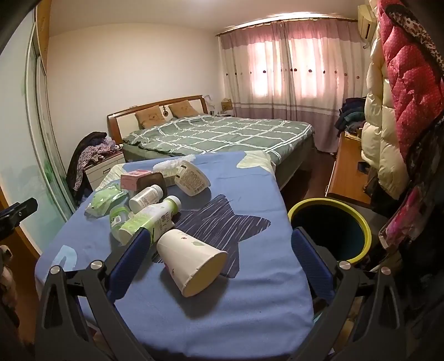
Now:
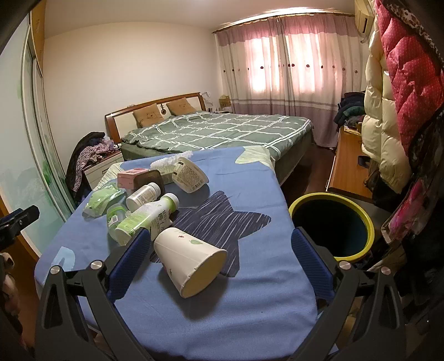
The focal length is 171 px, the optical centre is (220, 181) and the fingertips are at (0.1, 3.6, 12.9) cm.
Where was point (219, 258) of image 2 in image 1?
[220, 259]
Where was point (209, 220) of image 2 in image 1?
[210, 222]
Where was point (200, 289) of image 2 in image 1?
[201, 289]
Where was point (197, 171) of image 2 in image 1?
[199, 175]
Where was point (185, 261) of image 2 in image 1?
[187, 262]
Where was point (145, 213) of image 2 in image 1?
[149, 215]
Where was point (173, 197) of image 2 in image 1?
[175, 200]
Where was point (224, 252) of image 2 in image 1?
[224, 254]
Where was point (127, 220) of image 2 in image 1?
[130, 221]
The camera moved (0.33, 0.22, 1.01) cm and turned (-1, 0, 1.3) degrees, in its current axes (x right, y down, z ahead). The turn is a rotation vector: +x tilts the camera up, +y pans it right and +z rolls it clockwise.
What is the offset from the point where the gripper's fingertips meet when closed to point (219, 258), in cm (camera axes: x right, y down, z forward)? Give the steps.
Same point in image 1: (220, 259)
Lens distortion: small
Without the rotation = (220, 259) rotated by (1, 0, -1.3) degrees = (222, 255)
Shift in x = 222 - 219 = 3 px, too small to triangulate
Estimated depth ~ 20.5 cm
Right of the camera ~ -0.1 cm
Down from the camera ~ 9.9 cm
Offset = (right, down, depth) - fingertips = (-0.1, 9.9, 20.5) - (0.1, 3.6, 12.9) = (-0.2, 6.3, 7.6) cm
Would the fingertips close on that exact spot? no
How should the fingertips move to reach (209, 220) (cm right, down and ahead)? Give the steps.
Same point in image 1: (210, 222)
Lens distortion: small
Without the rotation = (210, 222) rotated by (1, 0, -1.3) degrees = (211, 219)
Shift in x = 211 - 209 = 2 px, too small to triangulate
Estimated depth ~ 31.8 cm
Right of the camera = (x - centre x) * depth / focal length = (209 - 220) * 31.8 / 171 = -2.0 cm
Down from the camera = (y - centre y) * depth / focal length = (220 - 181) * 31.8 / 171 = 7.3 cm
Offset = (right, down, depth) - fingertips = (-2.0, 7.3, 31.8) - (0.1, 3.6, 12.9) = (-2.1, 3.7, 18.9) cm
Would the fingertips close on that exact spot? no
